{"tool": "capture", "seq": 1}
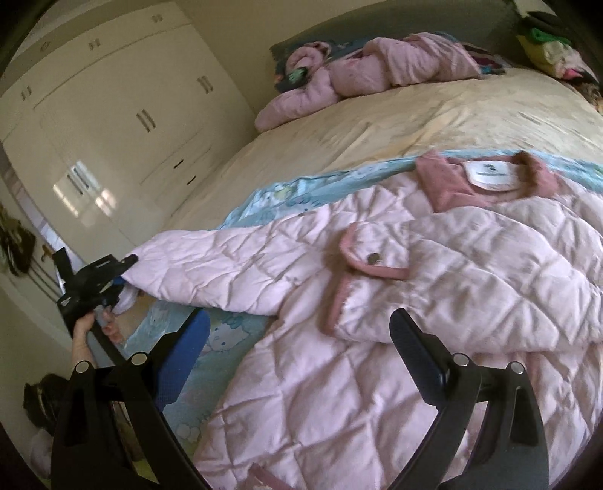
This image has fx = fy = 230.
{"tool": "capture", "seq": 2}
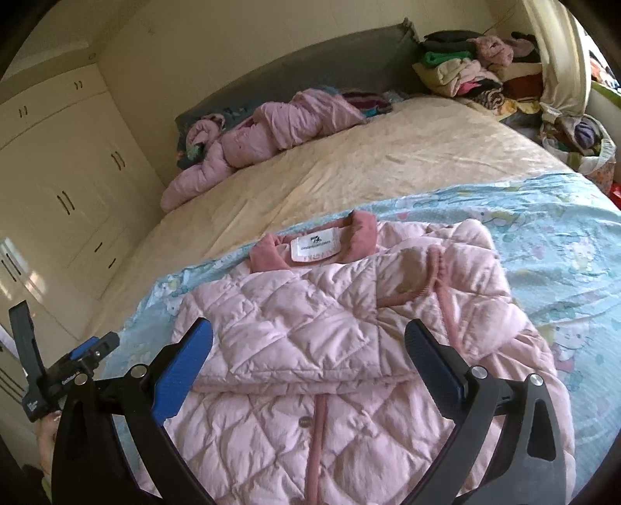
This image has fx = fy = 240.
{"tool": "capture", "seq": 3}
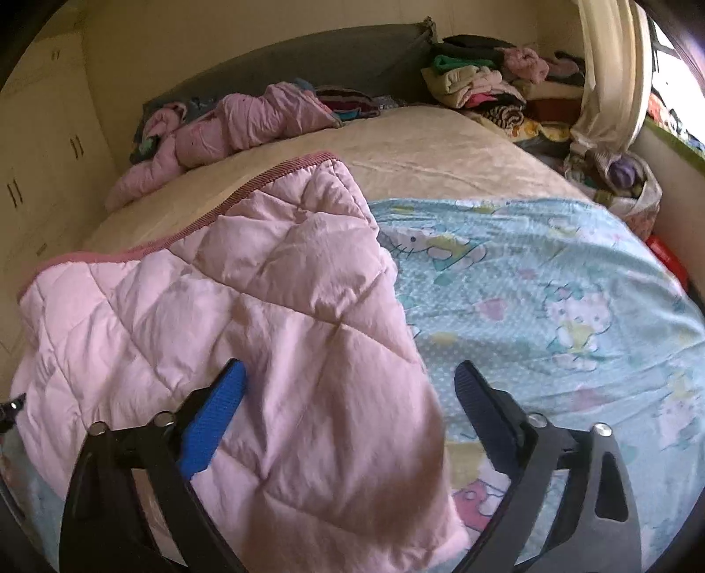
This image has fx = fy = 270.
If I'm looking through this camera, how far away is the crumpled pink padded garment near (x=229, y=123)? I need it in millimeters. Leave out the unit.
925
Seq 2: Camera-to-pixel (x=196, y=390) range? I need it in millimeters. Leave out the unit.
281
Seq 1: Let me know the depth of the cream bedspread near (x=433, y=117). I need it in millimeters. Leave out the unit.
515
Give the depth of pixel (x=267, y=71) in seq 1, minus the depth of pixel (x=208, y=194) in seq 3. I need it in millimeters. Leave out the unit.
1200
